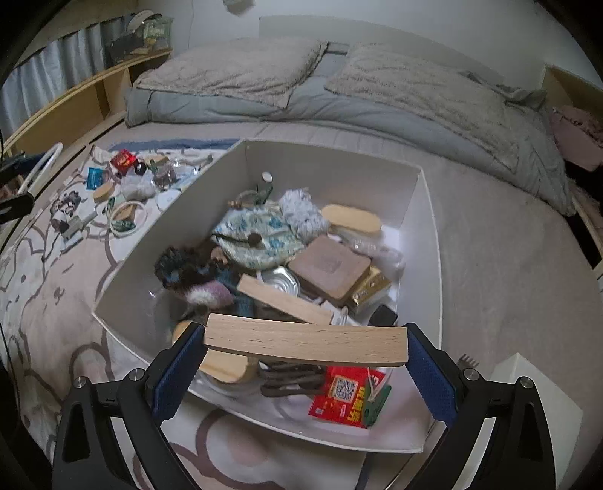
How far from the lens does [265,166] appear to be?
340 mm

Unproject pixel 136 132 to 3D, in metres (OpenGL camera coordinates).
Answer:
(-0.657, 0.497, -0.636)

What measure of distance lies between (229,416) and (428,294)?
220mm

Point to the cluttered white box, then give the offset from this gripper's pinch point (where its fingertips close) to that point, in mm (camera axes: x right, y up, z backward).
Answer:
[429,241], offset (118, 53, -67)

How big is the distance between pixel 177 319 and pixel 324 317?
0.169m

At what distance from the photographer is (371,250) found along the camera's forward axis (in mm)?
255

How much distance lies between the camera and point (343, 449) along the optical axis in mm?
167

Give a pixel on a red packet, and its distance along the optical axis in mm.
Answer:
[347,396], 193 mm

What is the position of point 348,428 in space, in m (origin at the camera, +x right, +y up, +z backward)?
(0.044, -0.168, -0.183)

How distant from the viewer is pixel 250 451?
164 mm

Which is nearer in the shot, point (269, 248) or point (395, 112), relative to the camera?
point (269, 248)

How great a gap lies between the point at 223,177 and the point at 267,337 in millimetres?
260

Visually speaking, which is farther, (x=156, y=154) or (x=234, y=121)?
(x=234, y=121)

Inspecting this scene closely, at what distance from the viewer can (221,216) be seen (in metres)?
0.312

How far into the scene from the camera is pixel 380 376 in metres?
0.203

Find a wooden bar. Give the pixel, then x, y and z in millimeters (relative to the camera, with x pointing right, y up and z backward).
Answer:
(283, 297), at (-19, -36, -213)

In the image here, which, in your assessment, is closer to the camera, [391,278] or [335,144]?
[391,278]

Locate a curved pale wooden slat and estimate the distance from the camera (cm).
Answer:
(306, 344), 9.6 cm

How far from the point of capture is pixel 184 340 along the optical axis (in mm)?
88

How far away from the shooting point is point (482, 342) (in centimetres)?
24.4

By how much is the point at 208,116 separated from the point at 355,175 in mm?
647
